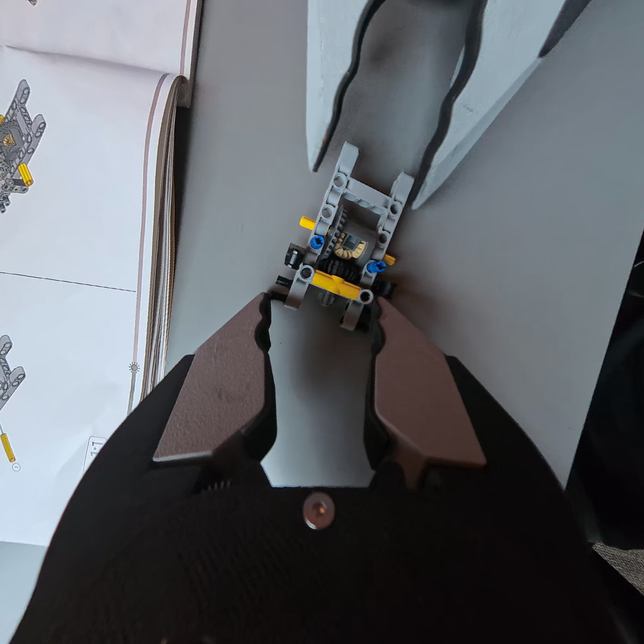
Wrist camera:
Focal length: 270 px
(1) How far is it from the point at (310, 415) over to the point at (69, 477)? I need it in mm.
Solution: approx 137 mm
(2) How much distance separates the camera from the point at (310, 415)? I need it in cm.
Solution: Its depth is about 15.5 cm.
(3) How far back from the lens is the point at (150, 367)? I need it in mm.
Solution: About 150 mm from the camera.
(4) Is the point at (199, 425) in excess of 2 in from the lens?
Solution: yes
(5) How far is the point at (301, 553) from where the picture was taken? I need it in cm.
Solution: 4.5 cm from the camera.
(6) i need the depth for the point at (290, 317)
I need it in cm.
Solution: Depth: 15.4 cm.
